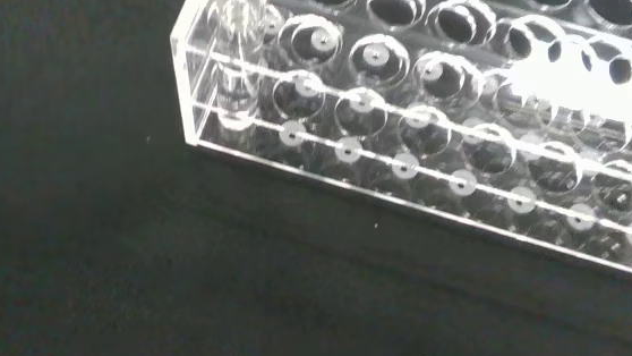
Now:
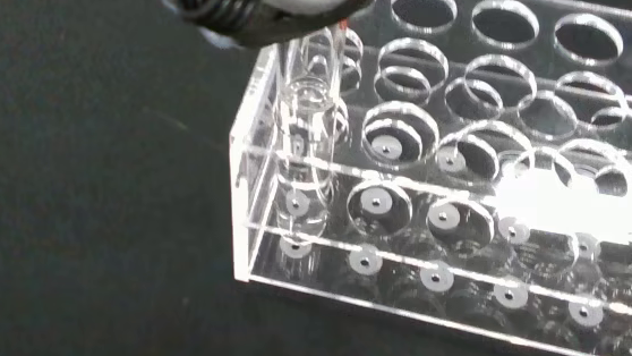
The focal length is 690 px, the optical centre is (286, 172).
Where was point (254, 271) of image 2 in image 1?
[201, 138]
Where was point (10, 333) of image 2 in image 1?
[5, 166]
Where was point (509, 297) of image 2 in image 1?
[403, 170]
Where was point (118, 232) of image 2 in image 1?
[94, 94]
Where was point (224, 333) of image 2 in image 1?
[173, 182]
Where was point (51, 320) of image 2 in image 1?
[37, 159]
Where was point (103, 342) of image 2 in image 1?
[77, 180]
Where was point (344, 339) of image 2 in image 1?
[267, 194]
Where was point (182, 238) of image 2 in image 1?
[147, 103]
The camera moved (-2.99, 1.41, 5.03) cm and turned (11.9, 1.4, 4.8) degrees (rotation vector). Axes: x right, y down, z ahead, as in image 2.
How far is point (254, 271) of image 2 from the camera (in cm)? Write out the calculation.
Match in image 1: (201, 138)
Lens distortion: small
Corrected for the turn = (201, 138) rotated by (-11.9, -1.4, -4.8) degrees = (186, 290)
Shift in x = 186 − 254 = -68 px
Pixels from centre = 186 − 286 = -100 px
Depth = (focal length × move right − pixels from centre × move ahead) / shift = (690 × (-2.99) − (-100) × 5.03) / (-68) = (-2063.1 − (-503)) / (-68) = -1560.1 / (-68) = 22.9 cm
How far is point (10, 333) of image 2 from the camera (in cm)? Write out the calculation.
Match in image 1: (5, 166)
Lens distortion: small
Corrected for the turn = (5, 166) rotated by (-11.9, -1.4, -4.8) degrees = (-15, 337)
Shift in x = -15 − 10 = -25 px
Pixels from centre = -15 − 286 = -301 px
Depth = (focal length × move right − pixels from centre × move ahead) / shift = (690 × (-2.99) − (-301) × 5.03) / (-25) = (-2063.1 − (-1514.03)) / (-25) = -549.07 / (-25) = 22.0 cm
